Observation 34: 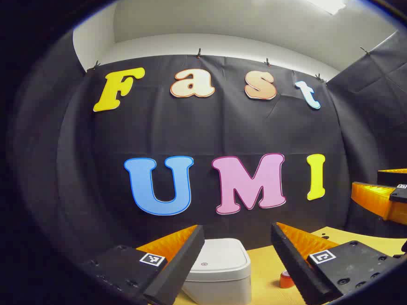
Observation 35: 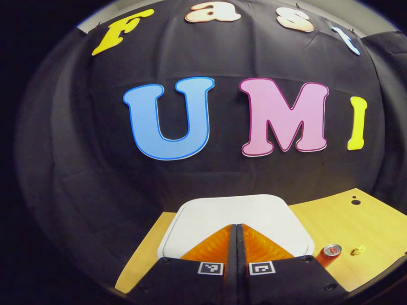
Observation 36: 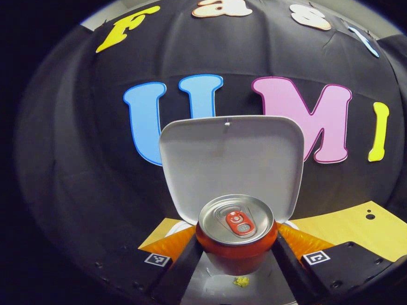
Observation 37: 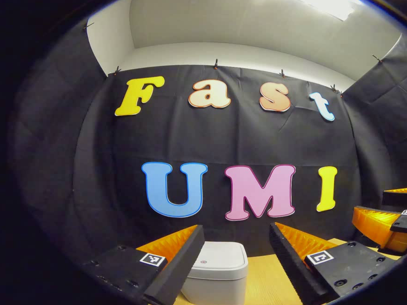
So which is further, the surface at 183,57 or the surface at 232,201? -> The surface at 183,57
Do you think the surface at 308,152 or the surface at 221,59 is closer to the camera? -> The surface at 308,152
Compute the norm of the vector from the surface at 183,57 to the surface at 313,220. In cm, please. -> ~213.9cm
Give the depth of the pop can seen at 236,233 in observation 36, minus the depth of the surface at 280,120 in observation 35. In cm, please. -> -37.0cm
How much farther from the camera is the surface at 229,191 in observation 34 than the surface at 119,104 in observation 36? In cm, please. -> 19.0cm
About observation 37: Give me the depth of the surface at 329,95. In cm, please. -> ~72.2cm
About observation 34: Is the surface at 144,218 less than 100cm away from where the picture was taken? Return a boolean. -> True
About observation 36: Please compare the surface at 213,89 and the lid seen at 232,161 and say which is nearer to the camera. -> The lid seen at 232,161
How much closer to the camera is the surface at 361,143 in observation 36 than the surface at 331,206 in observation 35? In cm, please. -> 17.2cm
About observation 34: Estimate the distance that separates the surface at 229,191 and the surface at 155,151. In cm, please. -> ~39.9cm
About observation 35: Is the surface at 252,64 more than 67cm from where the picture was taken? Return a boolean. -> False
